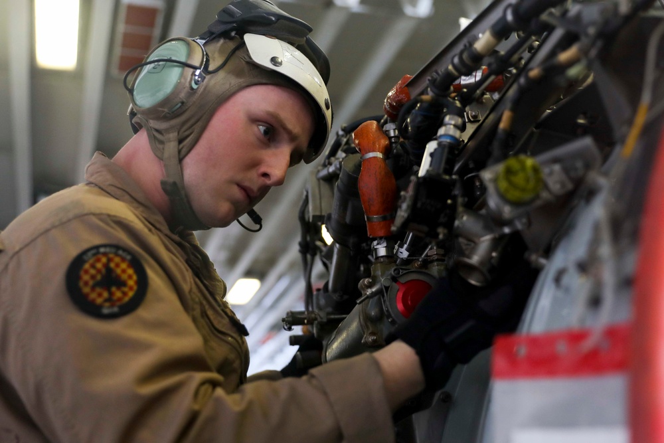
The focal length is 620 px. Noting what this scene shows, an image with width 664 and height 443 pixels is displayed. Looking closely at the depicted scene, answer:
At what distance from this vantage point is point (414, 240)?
1240 millimetres

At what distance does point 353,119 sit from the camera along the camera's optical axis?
4.28 metres

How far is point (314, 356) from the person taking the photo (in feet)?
5.24

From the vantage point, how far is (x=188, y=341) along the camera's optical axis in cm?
88

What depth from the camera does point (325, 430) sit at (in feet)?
2.75

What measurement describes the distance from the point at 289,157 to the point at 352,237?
28 centimetres

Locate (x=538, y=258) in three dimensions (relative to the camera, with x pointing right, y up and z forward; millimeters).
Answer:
(270, -48, 805)

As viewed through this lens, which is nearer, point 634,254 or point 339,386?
point 634,254

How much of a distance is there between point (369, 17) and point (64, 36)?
167cm

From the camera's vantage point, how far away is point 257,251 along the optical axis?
650 centimetres

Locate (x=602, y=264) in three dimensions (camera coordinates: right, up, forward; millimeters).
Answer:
(265, -42, 604)

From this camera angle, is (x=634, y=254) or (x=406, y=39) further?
(x=406, y=39)

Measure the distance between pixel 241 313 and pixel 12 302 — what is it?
752 centimetres

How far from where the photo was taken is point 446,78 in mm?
1024

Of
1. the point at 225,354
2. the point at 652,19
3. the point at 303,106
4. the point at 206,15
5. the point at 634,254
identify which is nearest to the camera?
the point at 634,254

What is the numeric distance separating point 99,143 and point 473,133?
4.06 meters

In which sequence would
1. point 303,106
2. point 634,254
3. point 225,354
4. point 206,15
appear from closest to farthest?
point 634,254 < point 225,354 < point 303,106 < point 206,15

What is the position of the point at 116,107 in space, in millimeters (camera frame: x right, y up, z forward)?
(-1461, 770, 4176)

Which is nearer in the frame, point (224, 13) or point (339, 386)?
point (339, 386)

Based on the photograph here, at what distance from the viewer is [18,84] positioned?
370cm

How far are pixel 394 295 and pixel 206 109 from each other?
53cm

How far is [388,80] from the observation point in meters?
3.86

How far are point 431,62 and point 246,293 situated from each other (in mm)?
6711
